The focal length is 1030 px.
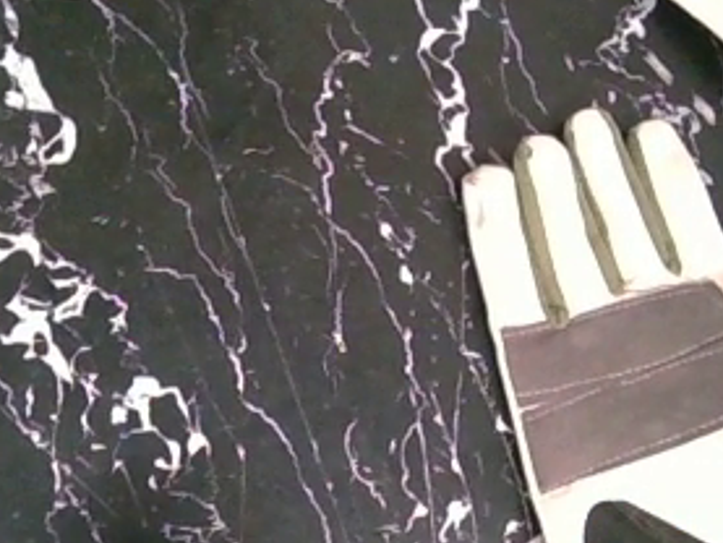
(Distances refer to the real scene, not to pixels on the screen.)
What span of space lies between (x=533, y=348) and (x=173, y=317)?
6.64 inches

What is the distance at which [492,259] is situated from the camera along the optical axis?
0.482m

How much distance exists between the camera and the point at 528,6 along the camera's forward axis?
531 millimetres

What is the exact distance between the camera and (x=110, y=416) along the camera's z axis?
40.2 centimetres

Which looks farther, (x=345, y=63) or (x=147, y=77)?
(x=345, y=63)

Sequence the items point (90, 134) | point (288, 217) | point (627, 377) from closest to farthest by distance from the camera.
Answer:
point (90, 134) < point (288, 217) < point (627, 377)

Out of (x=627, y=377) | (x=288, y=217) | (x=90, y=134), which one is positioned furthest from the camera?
(x=627, y=377)

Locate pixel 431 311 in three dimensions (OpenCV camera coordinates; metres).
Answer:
(0.032, 0.019, 0.473)

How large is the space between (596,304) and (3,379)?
0.273 metres

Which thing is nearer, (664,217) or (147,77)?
(147,77)

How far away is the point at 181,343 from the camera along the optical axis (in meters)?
0.421

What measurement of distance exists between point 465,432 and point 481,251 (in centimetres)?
8.3

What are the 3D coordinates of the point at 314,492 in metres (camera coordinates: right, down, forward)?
(-0.020, 0.094, 0.432)

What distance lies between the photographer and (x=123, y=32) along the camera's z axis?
1.438ft

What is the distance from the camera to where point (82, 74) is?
1.400ft

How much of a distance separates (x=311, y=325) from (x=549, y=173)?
0.135 meters

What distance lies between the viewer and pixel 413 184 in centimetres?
48.3

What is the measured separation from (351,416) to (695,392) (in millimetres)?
163

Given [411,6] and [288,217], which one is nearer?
[288,217]

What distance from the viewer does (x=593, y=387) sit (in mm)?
483

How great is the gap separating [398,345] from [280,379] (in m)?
0.059

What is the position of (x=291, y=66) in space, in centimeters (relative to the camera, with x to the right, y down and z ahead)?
(-3.2, -9.0, 46.8)

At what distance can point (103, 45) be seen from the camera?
0.433 m
